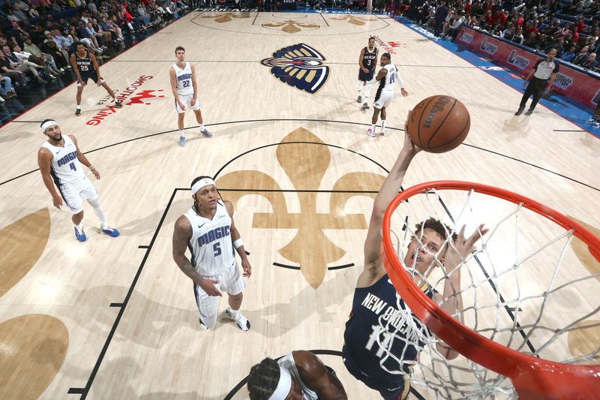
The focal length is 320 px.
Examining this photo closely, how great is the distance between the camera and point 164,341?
3379 mm

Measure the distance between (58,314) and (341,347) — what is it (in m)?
3.18

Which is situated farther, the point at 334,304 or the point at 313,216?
the point at 313,216

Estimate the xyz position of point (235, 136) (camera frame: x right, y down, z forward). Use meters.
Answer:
(-1.45, -1.42, 7.11)

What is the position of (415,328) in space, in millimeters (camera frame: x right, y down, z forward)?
(677, 754, 1873)

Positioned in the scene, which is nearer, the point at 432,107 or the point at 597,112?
the point at 432,107

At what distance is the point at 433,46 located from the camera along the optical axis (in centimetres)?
1507

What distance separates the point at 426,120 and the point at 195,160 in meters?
5.11

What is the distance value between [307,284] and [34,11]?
15144 millimetres

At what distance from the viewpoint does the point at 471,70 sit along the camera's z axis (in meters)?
12.0

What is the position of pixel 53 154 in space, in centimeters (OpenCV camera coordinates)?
(-290, -54, 375)

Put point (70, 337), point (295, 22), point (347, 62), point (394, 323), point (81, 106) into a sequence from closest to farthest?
point (394, 323) → point (70, 337) → point (81, 106) → point (347, 62) → point (295, 22)

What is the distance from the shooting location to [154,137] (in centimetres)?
700

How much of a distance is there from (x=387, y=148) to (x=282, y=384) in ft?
19.4

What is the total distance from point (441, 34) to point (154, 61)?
14386 mm

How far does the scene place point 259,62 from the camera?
1191 cm

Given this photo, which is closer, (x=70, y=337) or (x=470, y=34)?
(x=70, y=337)

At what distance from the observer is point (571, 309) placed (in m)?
3.83

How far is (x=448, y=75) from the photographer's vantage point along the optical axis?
37.1ft

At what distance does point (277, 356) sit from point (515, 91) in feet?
36.5

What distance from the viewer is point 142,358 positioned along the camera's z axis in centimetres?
324

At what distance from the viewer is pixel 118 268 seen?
4.13 metres

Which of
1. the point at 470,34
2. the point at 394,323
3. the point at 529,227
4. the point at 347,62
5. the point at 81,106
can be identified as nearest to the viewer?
the point at 394,323
